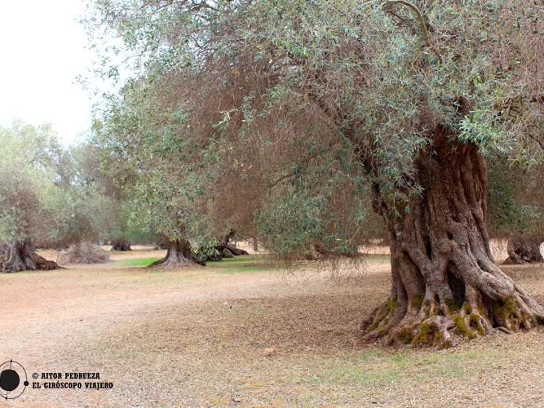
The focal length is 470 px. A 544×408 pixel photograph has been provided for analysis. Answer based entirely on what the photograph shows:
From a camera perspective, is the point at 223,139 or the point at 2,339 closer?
the point at 223,139

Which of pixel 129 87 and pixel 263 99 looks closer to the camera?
pixel 263 99

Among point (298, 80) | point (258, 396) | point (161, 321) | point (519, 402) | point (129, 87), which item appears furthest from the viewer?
point (161, 321)

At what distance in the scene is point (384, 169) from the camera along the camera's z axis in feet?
19.9

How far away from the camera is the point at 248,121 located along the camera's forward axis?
237 inches

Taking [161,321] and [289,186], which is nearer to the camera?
[289,186]

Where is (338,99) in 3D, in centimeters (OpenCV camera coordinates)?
(89, -140, 630)

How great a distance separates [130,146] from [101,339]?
144 inches

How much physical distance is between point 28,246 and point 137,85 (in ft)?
76.0

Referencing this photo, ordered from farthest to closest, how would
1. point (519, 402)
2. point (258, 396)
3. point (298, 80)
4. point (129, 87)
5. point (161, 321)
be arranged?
point (161, 321)
point (129, 87)
point (298, 80)
point (258, 396)
point (519, 402)

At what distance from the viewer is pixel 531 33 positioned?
6297 mm

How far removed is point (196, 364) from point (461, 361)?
367cm

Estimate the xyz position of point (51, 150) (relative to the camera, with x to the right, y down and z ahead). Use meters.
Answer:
(-14.97, -3.63, 32.54)

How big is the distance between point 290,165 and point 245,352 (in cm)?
308

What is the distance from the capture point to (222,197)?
28.4 feet

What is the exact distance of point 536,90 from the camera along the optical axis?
21.1ft

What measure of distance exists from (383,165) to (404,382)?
9.13 ft

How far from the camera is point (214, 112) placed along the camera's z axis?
281 inches

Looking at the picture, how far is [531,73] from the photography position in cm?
616

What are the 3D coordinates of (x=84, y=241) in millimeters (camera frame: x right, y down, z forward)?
(-13157, 2661, 33529)

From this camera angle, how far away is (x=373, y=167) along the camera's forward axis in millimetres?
6875

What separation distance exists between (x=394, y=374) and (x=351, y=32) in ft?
13.7

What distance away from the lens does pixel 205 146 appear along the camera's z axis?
7274mm
